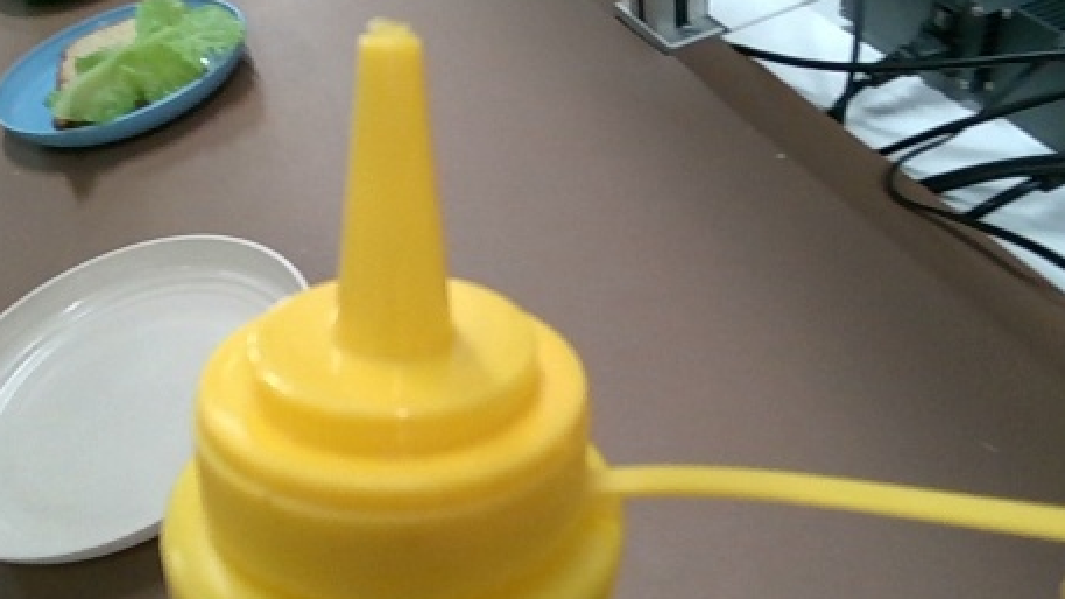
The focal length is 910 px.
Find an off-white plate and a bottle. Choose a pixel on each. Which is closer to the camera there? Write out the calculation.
Off-white plate: at (47, 450), depth ≈ 42.8 cm
Bottle: at (390, 537), depth ≈ 7.8 cm
Depths: 7.8 < 42.8
Answer: bottle
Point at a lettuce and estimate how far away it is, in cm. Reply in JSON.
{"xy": [178, 40], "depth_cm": 63.9}
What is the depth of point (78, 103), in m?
0.594
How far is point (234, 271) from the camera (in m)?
0.483
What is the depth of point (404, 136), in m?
0.081
